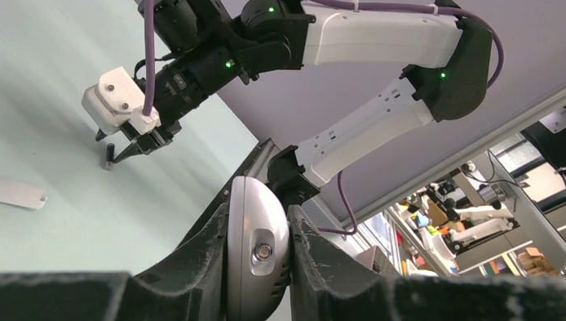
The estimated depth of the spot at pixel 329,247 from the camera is 0.098 meters.
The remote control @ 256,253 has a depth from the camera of 0.101 meters.
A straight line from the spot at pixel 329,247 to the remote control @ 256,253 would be 0.021 meters long.
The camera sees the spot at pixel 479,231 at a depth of 1.382 meters.
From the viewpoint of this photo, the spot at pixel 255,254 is 0.101 meters away.
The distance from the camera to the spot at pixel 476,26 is 0.390 meters.
